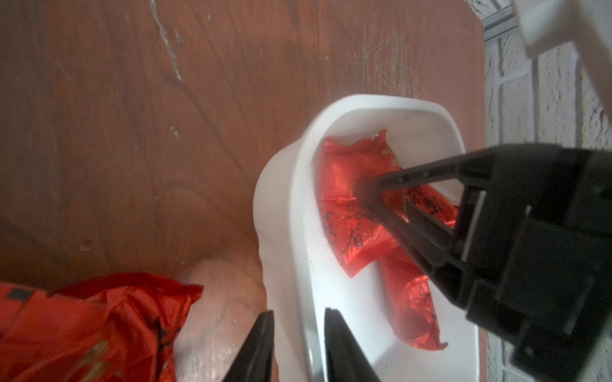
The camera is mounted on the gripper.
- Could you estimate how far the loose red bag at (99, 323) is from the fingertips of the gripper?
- 75 millimetres
